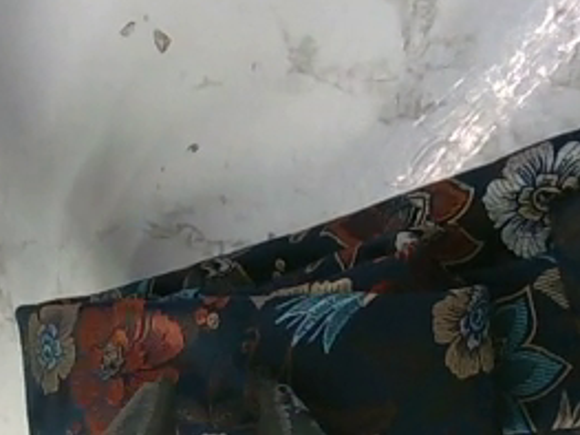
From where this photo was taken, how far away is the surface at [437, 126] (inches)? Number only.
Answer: 7.1
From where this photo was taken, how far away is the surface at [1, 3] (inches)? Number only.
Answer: 9.7
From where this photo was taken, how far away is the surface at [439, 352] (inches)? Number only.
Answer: 5.8
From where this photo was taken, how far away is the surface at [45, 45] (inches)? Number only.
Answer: 9.4
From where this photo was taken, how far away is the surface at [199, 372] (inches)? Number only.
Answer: 6.1
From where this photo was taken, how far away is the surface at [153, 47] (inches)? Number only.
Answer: 8.6
